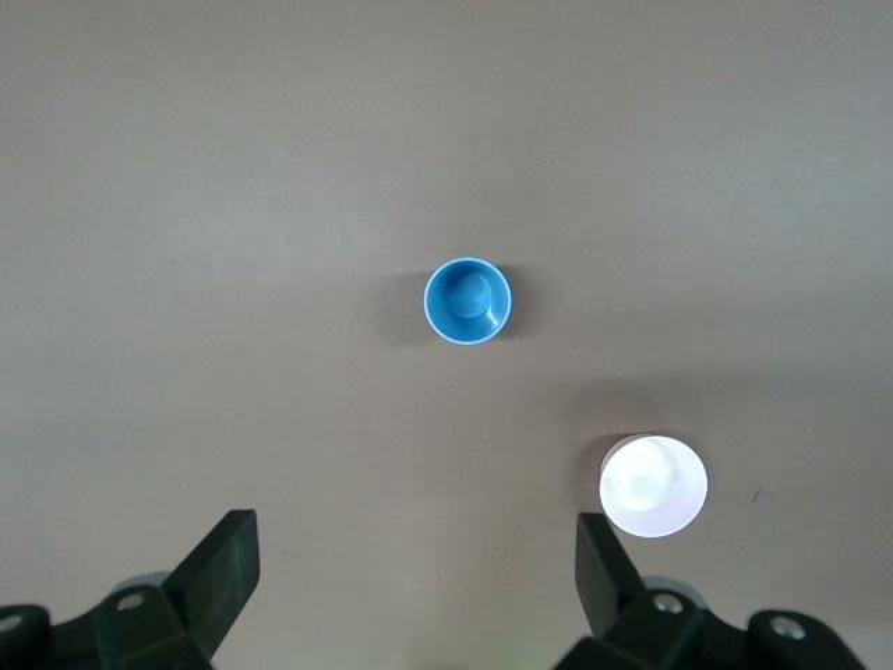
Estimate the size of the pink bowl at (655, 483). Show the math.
Real size: about 12.1 cm
Edges: (599, 487), (708, 487)
Size in pixels = 708 - 599 = 109 px
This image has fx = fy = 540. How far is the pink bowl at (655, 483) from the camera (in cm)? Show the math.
Distance from the camera = focal length * real size / size in pixels = 540 * 12.1 / 109 = 59.9 cm
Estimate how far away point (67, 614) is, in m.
0.693
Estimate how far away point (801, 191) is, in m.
0.591
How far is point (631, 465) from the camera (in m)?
0.626
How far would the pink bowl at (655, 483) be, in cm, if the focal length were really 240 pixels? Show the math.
Distance from the camera = focal length * real size / size in pixels = 240 * 12.1 / 109 = 26.6 cm
